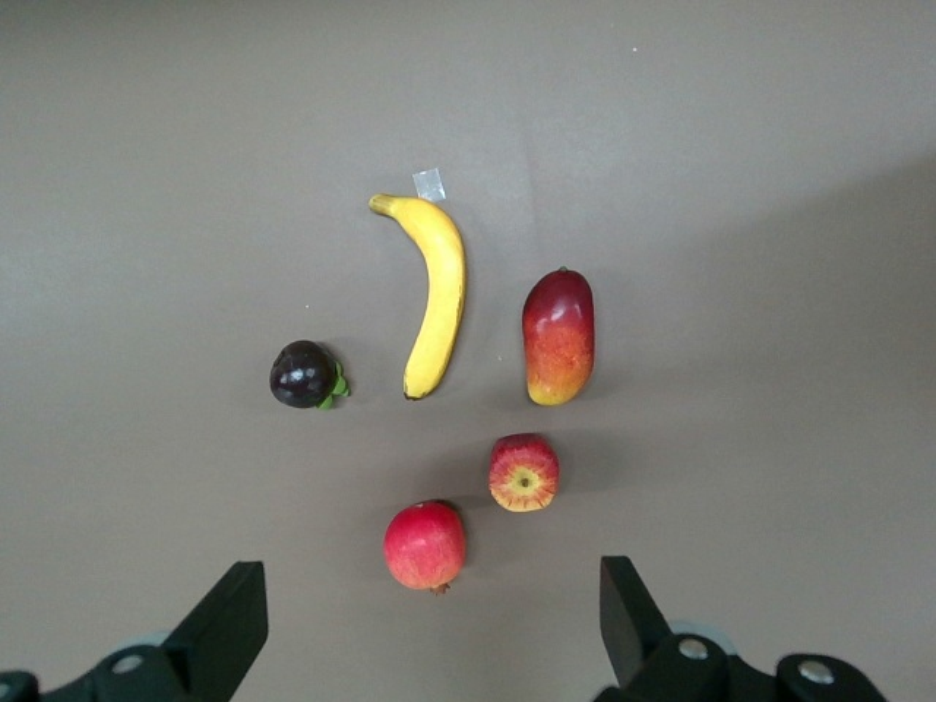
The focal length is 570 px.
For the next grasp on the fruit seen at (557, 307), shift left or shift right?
right

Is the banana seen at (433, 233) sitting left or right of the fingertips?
left

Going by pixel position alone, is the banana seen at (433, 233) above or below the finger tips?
above

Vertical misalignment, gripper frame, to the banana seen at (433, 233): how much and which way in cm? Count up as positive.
+14

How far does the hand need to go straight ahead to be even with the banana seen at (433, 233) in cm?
34

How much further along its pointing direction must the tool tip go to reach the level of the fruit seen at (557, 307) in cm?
32

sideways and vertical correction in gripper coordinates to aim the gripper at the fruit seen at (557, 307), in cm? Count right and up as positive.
(+8, +8)

